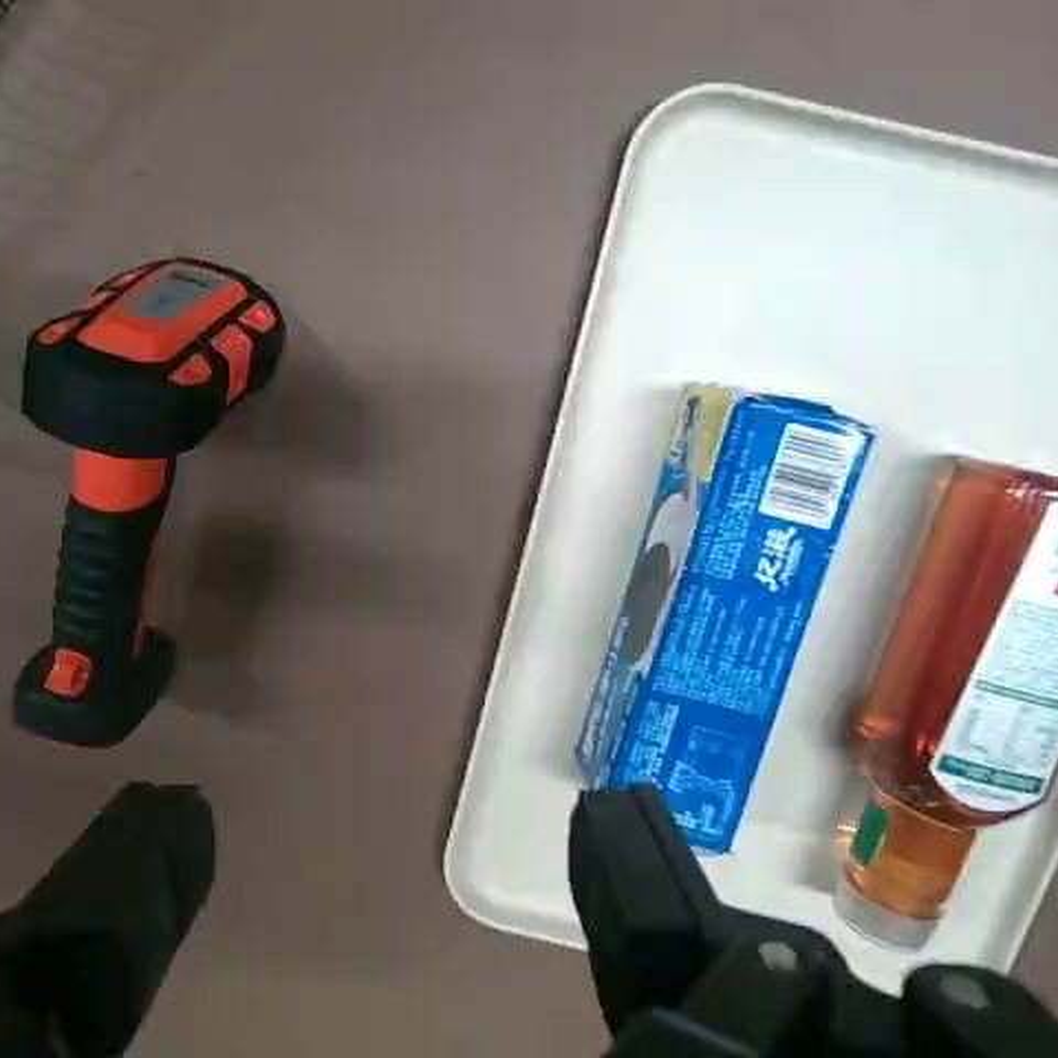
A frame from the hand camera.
Q: Splitting the picture with one vertical line so the bottle at (1010, 611) and the blue pack land on different sides, which side gets the blue pack: right or left?
A: left
Q: Trading the positions of the bottle at (1010, 611) and the blue pack, which of them, the blue pack or the bottle at (1010, 611), moves to the left?
A: the bottle
